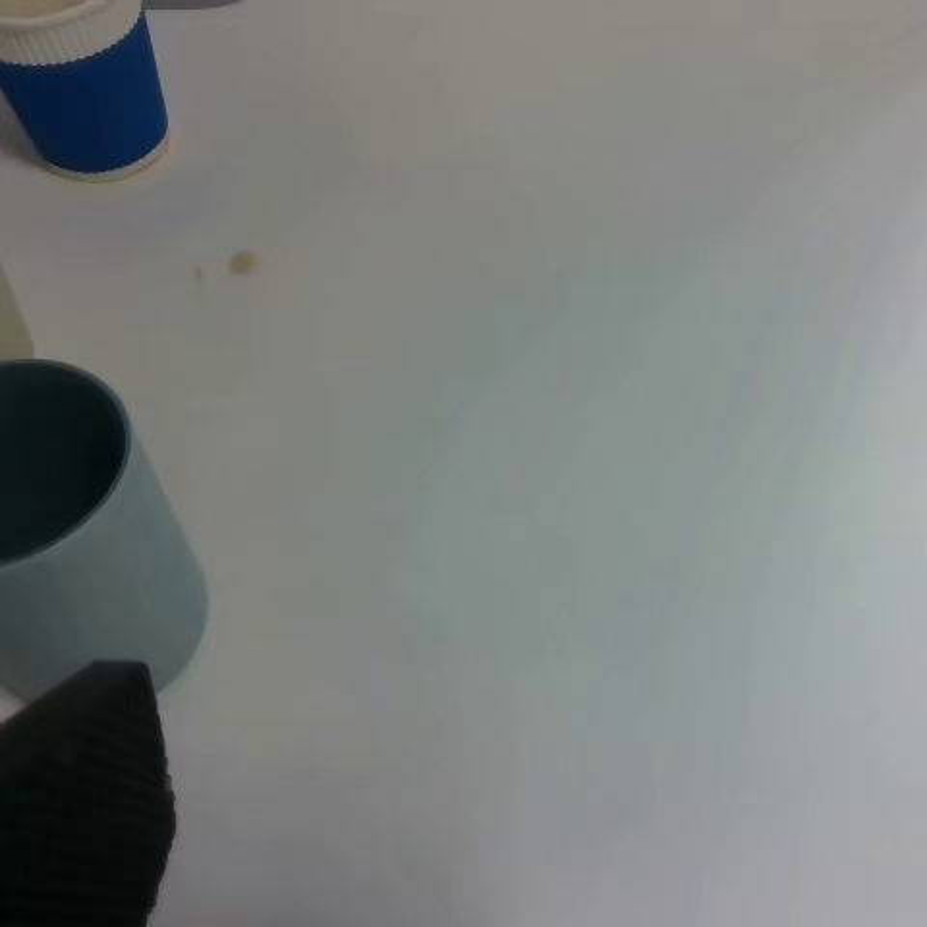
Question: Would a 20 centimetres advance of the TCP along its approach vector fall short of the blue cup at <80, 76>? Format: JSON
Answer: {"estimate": true}

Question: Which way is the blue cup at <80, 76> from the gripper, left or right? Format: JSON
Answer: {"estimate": "left"}

